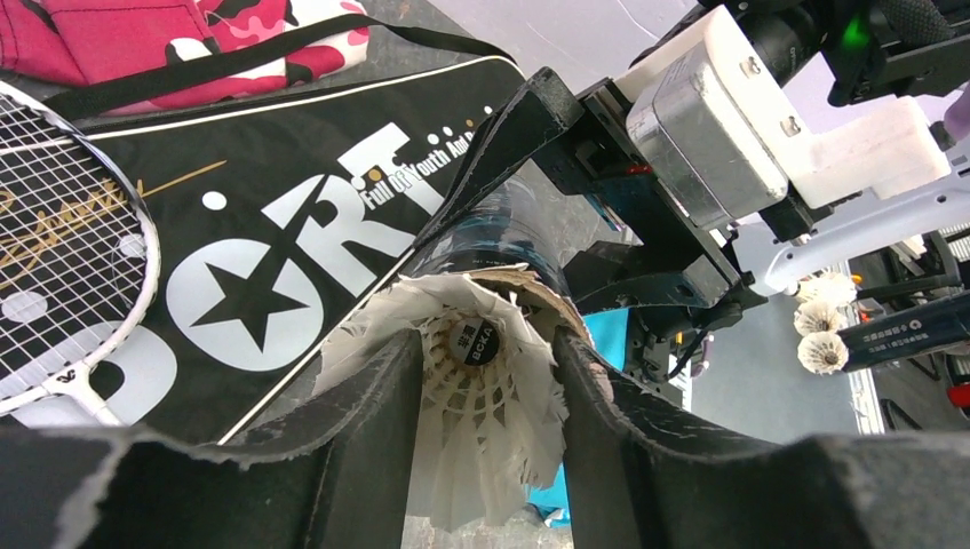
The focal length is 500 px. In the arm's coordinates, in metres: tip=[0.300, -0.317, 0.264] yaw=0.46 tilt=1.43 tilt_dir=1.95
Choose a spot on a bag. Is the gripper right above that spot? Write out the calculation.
Bag: pixel (294, 183)
Going straight down, the gripper lands at: (486, 337)
Offset right in the picture: about -0.055 m
Offset up in the picture: about 0.216 m
Picture right, in the arm's axes = (cos(yaw), sin(yaw)) = (cos(0.46), sin(0.46)) = (0.896, 0.444)
Picture up, in the arm's axes = (-sin(yaw), cos(yaw)) = (-0.444, 0.896)
Move = offset right * picture right + offset up * picture up = -0.055 * (0.896, 0.444) + 0.216 * (-0.444, 0.896) = (-0.145, 0.169) m
New position = tip + move = (0.300, -0.317) + (-0.145, 0.169) = (0.155, -0.148) m
Distance to move = sqrt((-0.145)^2 + 0.169^2) = 0.223 m
Lined up (within 0.02 m)? 0.223 >= 0.02, so no
